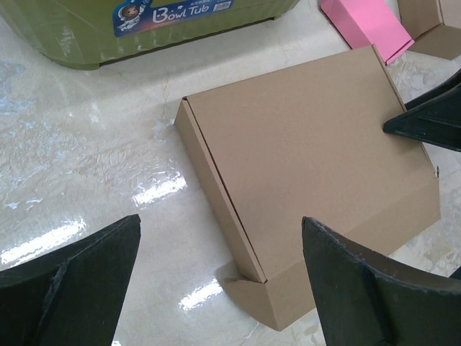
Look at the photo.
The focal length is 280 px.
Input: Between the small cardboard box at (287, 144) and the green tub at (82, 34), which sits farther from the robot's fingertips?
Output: the green tub
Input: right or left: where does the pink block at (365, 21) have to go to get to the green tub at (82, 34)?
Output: left
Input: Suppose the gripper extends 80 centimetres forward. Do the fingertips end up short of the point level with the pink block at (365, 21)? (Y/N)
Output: N
